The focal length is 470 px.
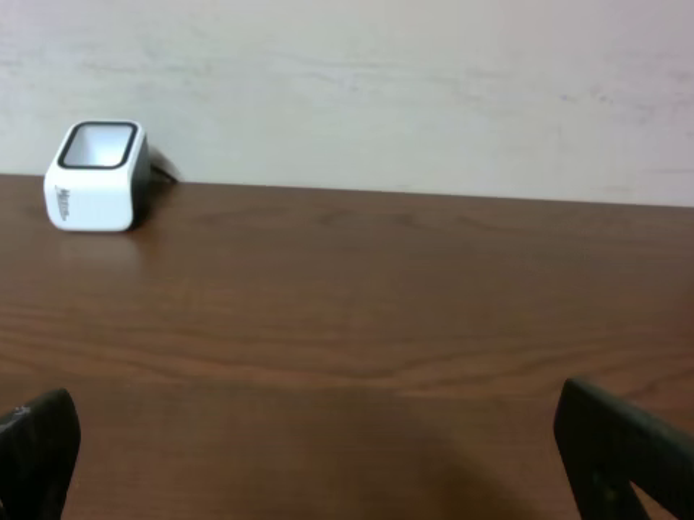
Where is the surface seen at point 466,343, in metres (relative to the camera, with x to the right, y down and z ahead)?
(0.091, 0.064, 0.370)

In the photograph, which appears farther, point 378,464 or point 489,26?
point 489,26

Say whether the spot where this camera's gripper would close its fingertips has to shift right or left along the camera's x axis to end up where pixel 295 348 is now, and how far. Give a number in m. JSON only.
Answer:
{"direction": "left", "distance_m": 0.030}

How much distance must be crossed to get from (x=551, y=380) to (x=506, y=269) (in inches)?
5.82

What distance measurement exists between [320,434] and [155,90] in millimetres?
451

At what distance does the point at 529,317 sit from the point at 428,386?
0.13 m

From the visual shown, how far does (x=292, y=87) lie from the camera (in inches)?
21.43

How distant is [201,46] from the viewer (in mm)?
517

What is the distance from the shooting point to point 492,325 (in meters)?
0.39

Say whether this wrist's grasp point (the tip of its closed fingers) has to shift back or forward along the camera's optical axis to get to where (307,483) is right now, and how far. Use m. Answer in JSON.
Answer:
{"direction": "forward", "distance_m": 0.163}

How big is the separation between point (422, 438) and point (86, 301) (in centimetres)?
28.7

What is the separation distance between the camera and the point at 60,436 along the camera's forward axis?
0.268 feet

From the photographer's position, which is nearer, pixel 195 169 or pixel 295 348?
pixel 295 348

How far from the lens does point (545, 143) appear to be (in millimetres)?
589

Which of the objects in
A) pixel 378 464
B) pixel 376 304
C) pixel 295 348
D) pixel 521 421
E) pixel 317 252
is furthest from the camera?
pixel 317 252

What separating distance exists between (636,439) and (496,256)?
0.42 meters

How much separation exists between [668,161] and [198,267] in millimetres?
576

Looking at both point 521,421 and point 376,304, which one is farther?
point 376,304

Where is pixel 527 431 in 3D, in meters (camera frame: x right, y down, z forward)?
(0.112, 0.107, 0.303)

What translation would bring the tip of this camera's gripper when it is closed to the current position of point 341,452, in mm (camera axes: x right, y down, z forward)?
(5, 79, 181)

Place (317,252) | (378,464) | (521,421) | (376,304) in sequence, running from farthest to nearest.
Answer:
1. (317,252)
2. (376,304)
3. (521,421)
4. (378,464)

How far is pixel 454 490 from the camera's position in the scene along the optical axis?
0.861 ft

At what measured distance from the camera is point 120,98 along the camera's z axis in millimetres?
541

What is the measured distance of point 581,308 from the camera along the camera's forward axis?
422 millimetres

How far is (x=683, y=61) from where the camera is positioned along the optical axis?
549 millimetres

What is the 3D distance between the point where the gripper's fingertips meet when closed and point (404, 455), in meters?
0.20

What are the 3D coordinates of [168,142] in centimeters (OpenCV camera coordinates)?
(-22.4, -14.8, 57.0)
